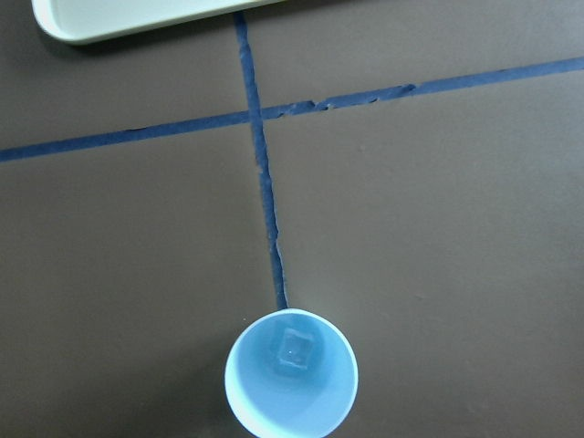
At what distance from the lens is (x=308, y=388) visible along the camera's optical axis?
0.998ft

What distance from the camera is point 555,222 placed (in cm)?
33.3

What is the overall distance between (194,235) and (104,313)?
0.093 meters

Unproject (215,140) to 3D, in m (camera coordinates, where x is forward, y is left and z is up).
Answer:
(0.339, 0.062, 0.062)

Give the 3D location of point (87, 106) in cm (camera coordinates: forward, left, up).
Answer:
(34.2, 16.7, 9.0)

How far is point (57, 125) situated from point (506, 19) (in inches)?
14.84

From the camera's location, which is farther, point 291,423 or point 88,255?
point 88,255

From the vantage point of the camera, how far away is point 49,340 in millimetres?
329

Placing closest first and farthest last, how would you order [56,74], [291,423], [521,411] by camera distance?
[291,423], [521,411], [56,74]

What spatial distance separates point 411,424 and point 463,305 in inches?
3.91

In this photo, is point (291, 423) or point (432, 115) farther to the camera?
point (432, 115)

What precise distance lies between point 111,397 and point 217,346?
0.090 m

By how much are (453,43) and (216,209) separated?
23.5 centimetres

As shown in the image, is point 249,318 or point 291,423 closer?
point 291,423

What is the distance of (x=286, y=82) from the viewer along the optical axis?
1.123 feet

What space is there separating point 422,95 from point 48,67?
12.01 inches

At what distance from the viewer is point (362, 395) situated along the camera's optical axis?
0.323 meters

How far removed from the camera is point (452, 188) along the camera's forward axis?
1.099 ft

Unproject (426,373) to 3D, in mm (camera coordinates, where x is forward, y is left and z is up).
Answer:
(324, -103, -120)

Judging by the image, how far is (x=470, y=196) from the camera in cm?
33.4

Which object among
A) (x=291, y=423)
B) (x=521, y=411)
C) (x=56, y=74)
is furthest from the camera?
(x=56, y=74)

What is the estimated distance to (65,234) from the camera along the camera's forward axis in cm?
33.5

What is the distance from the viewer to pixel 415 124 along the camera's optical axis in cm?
33.9
